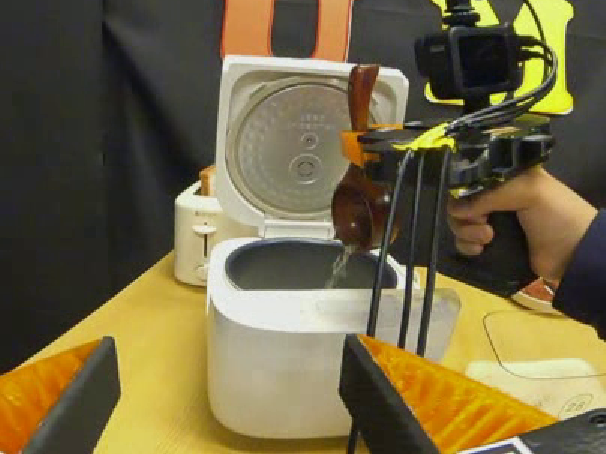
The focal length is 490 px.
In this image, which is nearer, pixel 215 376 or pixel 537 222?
pixel 537 222

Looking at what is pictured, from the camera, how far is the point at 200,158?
3.109 feet

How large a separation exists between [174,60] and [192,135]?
18.1 cm

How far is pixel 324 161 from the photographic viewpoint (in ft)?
1.906

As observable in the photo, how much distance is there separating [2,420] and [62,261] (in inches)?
36.42

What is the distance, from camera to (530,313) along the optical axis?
684mm

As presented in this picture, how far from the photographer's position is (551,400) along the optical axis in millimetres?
468

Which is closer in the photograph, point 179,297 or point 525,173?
point 525,173

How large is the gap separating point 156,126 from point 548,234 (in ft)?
2.750

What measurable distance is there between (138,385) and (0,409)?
42.7 cm

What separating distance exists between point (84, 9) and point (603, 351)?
1133mm

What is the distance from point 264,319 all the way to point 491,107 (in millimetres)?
242

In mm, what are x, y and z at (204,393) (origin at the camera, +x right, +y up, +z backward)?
(-100, -212, -491)

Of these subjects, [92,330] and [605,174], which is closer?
[92,330]

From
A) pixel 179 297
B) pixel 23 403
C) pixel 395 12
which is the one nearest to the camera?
pixel 23 403

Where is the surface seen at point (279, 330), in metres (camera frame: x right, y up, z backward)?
(-0.016, -0.092, -0.363)

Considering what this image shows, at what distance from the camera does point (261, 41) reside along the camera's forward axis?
2.890ft

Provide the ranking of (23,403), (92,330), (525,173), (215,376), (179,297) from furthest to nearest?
(179,297)
(92,330)
(215,376)
(525,173)
(23,403)

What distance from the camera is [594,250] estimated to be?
28.7 centimetres

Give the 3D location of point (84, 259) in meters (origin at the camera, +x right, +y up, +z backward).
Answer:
(-0.467, -0.098, -0.966)

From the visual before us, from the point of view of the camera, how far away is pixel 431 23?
0.849m

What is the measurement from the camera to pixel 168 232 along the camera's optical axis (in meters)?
1.043

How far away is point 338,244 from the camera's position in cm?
59.9
